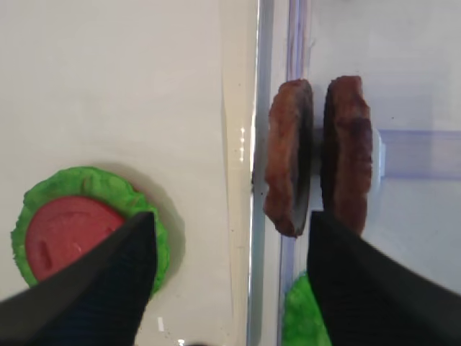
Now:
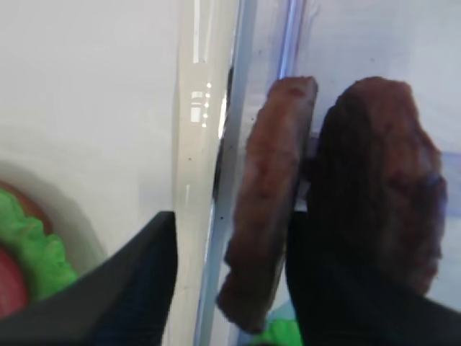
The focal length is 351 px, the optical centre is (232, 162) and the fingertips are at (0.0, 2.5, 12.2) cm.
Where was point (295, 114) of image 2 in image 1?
[294, 93]
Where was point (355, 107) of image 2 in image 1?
[329, 95]
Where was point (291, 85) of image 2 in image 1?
[292, 82]
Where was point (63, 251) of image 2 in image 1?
[157, 216]
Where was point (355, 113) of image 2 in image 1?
[329, 98]
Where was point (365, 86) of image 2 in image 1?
[335, 81]
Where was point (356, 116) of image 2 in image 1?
[330, 99]
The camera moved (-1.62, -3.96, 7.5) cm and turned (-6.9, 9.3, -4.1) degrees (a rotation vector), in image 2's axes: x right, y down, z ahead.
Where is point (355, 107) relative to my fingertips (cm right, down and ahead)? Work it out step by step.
In image 1: (329, 95)
Lens distortion: small
Without the rotation = (329, 95) rotated by (6.9, -9.3, 4.1) degrees = (278, 58)
Parallax in x = 278 - 355 = -77 px
Pixels from centre = 278 - 232 = 46 px
Depth = (focal length * move right - pixels from centre * move ahead) / parallax = (351 * (-1.62) - 46 * 7.5) / (-77) = (-568.62 - 345) / (-77) = -913.62 / (-77) = 11.9 cm
Right of the camera = (x - centre x) * depth / focal length = (355 - 232) * 11.9 / 351 = 4.2 cm
Down from the camera = (y - centre y) * depth / focal length = (107 - 162) * 11.9 / 351 = -1.9 cm
Offset = (right, down, depth) - fingertips = (4.2, -1.9, 11.9) - (0.0, 2.5, 12.2) = (4.2, -4.4, -0.3) cm
Is that point where the fingertips would close? no
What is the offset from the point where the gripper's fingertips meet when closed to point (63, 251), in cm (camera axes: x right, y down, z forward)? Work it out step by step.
In image 1: (157, 216)
Lens distortion: small
Without the rotation = (157, 216) rotated by (6.9, -9.3, 4.1) degrees = (93, 167)
Parallax in y = 167 - 251 = -84 px
Pixels from centre = 167 - 162 = 5 px
Depth = (focal length * move down - pixels from centre * move ahead) / parallax = (351 * (-3.96) - 5 * 7.5) / (-84) = (-1389.96 - 37.5) / (-84) = -1427.46 / (-84) = 17.0 cm
Right of the camera = (x - centre x) * depth / focal length = (63 - 232) * 17.0 / 351 = -8.2 cm
Down from the camera = (y - centre y) * depth / focal length = (251 - 162) * 17.0 / 351 = 4.3 cm
Offset = (right, down, depth) - fingertips = (-8.2, 4.3, 17.0) - (0.0, 2.5, 12.2) = (-8.2, 1.8, 4.8) cm
Is that point where the fingertips would close? no
